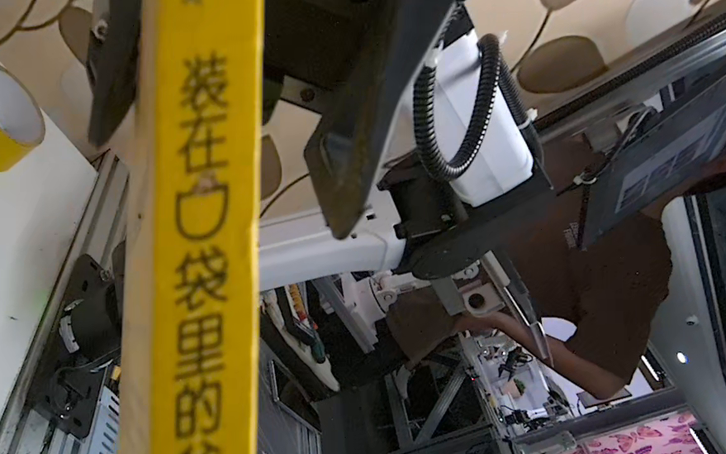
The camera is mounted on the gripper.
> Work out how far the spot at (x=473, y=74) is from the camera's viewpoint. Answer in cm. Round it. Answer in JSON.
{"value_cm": 36}
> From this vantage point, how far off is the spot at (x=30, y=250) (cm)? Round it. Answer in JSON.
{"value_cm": 49}
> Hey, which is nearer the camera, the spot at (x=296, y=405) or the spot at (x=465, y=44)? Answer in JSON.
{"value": "spot at (x=465, y=44)"}
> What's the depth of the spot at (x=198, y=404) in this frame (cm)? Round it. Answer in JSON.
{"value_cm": 7}
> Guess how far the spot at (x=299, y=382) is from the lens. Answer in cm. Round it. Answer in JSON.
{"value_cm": 99}
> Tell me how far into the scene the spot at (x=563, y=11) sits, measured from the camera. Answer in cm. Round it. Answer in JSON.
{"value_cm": 74}
